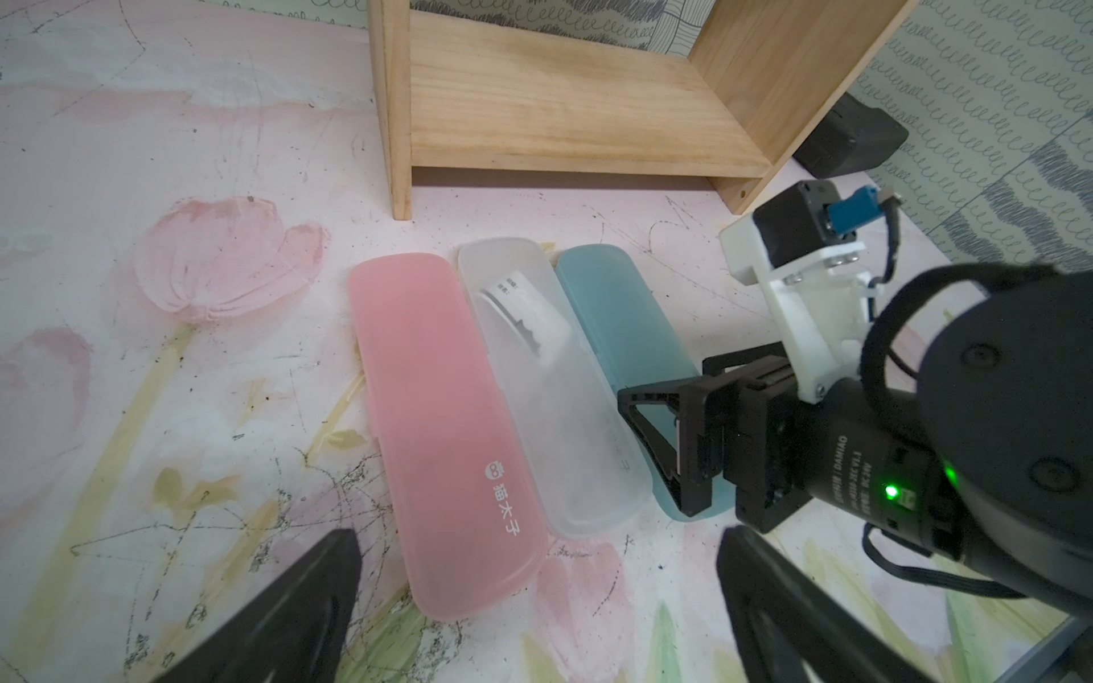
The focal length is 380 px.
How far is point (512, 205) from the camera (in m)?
0.367
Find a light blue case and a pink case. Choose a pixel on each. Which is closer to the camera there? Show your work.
Light blue case: pixel (628, 328), depth ≈ 30.4 cm
Pink case: pixel (468, 515), depth ≈ 20.8 cm
Compare the depths: 20.8 < 30.4
Closer: pink case
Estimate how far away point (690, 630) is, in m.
0.222
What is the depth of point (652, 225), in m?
0.410
